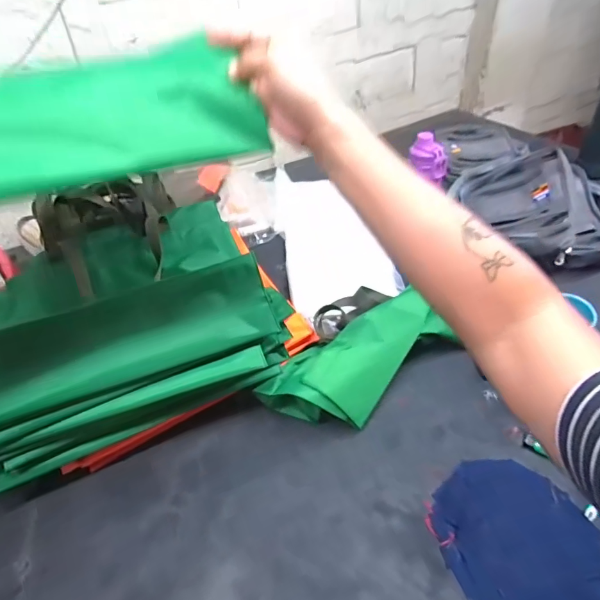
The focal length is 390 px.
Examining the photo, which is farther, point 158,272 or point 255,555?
point 158,272

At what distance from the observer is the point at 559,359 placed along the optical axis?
9.66 inches

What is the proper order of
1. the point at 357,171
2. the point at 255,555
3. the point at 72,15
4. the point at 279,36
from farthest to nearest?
the point at 279,36 → the point at 72,15 → the point at 255,555 → the point at 357,171

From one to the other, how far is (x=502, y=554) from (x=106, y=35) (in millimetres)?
1221

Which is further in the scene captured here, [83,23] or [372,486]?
[83,23]

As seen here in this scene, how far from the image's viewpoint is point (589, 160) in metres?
1.071

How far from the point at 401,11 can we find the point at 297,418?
130.4cm

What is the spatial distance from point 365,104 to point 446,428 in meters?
1.154

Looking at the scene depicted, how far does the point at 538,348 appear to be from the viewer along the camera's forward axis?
254mm

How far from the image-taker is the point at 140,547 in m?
0.507

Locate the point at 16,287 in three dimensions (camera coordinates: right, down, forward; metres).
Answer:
(-0.493, -0.023, 0.709)

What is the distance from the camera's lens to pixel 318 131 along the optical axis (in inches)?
12.20

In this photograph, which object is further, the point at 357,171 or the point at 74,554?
the point at 74,554

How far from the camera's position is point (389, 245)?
315 mm

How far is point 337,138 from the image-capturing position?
299mm

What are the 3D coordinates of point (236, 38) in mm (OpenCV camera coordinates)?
(-54, -225, 336)

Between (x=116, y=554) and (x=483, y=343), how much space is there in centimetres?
50.8

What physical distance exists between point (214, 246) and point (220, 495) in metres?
0.411

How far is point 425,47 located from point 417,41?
0.036 metres

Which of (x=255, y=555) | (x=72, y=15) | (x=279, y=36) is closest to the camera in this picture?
(x=255, y=555)

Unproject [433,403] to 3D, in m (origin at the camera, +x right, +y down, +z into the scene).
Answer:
(0.197, 0.152, 0.574)

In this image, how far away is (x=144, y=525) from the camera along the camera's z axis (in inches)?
20.74

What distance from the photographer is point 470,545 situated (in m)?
0.452
